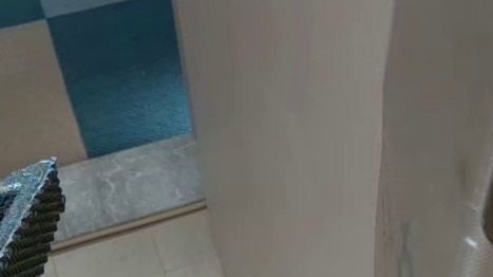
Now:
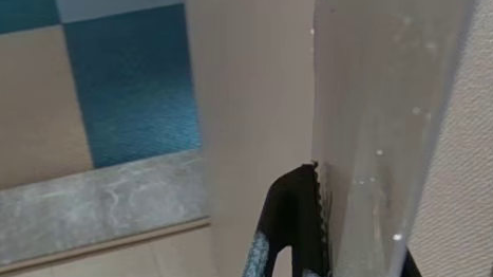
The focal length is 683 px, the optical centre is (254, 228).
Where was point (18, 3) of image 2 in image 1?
[1, 0]
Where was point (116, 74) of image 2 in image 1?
[104, 65]
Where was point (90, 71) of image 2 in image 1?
[77, 63]
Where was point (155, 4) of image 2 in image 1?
out of view
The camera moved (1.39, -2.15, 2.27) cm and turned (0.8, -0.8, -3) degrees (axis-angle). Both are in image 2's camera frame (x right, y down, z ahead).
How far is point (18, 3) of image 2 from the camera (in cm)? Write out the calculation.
Match in image 1: (1, 0)
Lens distortion: small
Corrected for the turn = (1, 0) rotated by (-0.8, 0.8, 3) degrees = (25, -1)
Shift in x = 25 − 18 = 7 px, too small to triangulate
Estimated depth ≈ 204.4 cm
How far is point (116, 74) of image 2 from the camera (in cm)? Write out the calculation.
Match in image 1: (104, 65)
Lens distortion: small
Corrected for the turn = (104, 65) rotated by (-0.8, 0.8, 3) degrees = (123, 68)
Shift in x = 123 − 116 = 7 px, too small to triangulate
Estimated depth ≈ 177.3 cm
